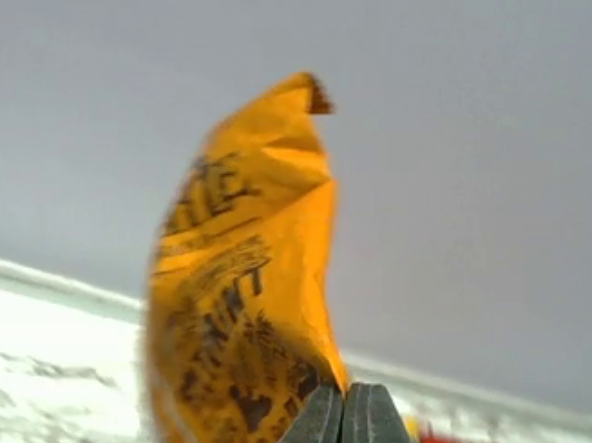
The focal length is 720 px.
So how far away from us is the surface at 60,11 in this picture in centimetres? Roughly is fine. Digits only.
57
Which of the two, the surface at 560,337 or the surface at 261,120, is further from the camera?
surface at 560,337
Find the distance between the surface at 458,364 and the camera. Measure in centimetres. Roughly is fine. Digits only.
74
